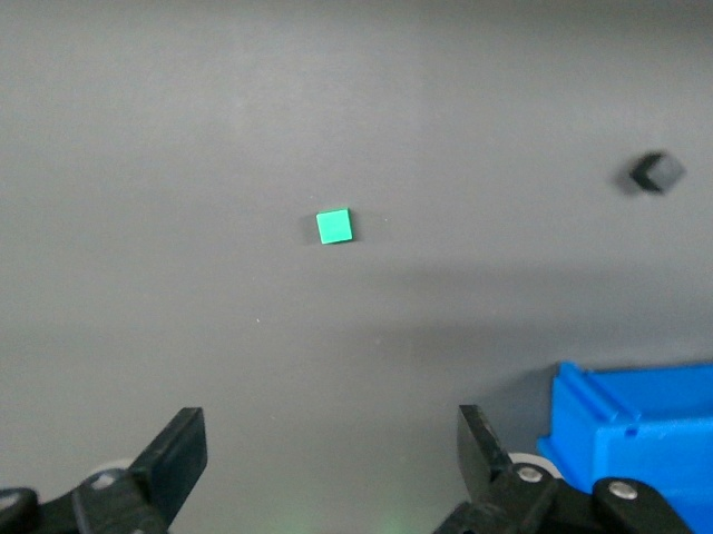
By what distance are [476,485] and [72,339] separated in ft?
2.018

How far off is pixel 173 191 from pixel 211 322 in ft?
0.565

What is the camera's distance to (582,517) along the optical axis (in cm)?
9.7

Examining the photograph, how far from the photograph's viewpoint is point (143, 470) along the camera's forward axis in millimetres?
115

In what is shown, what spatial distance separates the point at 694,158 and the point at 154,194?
0.655 m

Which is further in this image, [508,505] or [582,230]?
[582,230]

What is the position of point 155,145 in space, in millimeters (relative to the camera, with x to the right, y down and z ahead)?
(-244, -151, 512)

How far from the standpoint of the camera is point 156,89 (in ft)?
1.628

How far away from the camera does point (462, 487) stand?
630mm

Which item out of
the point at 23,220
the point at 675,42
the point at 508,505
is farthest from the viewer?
the point at 23,220

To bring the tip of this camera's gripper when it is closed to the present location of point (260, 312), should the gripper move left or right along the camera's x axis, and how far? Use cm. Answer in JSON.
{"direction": "left", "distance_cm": 12.0}

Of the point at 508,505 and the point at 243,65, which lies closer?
the point at 508,505

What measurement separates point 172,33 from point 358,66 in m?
0.212

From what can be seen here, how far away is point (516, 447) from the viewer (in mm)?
613

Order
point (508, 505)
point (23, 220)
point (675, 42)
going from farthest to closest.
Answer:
1. point (23, 220)
2. point (675, 42)
3. point (508, 505)

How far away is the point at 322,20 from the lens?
47.8 cm

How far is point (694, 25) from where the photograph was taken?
1.569ft

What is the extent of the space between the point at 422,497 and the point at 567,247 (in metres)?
0.413

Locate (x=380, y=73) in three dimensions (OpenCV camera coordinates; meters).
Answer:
(0.023, -0.227, 0.492)

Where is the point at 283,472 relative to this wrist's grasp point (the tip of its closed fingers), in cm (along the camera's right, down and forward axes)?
(-10.1, 22.9, 45.9)

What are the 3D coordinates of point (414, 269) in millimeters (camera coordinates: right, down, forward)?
(70, -3, 549)

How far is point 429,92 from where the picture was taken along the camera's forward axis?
49.7 centimetres

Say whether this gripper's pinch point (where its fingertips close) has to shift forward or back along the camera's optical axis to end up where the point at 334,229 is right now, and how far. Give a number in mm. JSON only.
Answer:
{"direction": "forward", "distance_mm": 350}

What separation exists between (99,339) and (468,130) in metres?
0.546

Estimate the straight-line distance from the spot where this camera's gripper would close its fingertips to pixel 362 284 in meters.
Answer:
0.393

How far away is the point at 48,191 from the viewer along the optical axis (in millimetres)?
526
